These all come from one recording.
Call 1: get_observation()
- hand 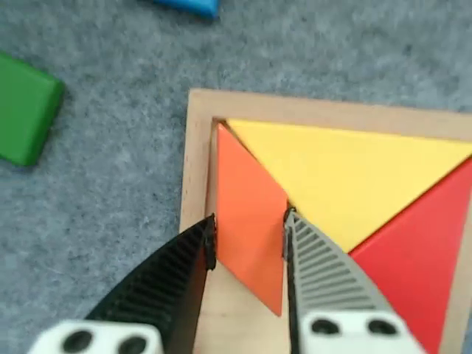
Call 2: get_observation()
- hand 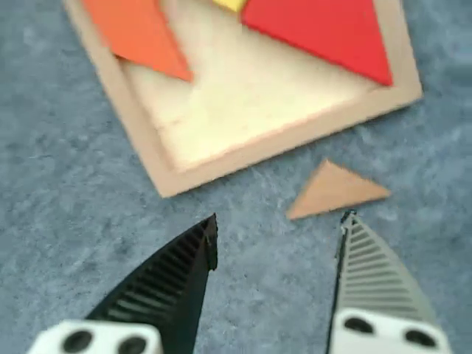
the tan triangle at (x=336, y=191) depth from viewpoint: 0.152 meters.
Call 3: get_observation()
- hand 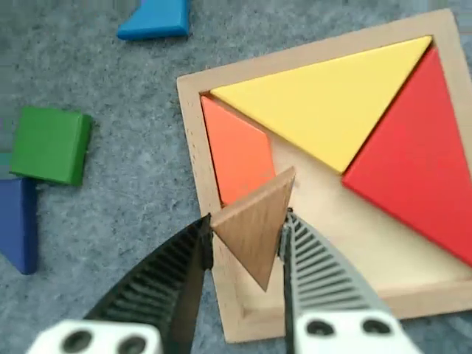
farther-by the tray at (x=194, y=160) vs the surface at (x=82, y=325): 0.075 meters.
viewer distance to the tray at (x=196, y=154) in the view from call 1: 0.126 meters.
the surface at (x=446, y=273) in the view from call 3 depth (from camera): 0.136 meters.
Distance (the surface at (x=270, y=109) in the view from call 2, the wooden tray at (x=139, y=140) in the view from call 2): 0.061 meters.
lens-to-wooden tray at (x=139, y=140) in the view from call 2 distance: 0.150 meters.
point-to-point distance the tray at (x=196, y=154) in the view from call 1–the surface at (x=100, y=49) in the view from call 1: 0.056 meters.
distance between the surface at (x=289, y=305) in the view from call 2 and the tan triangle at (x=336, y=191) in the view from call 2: 0.076 meters.
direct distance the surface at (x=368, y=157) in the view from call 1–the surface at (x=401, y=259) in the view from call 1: 0.043 meters.
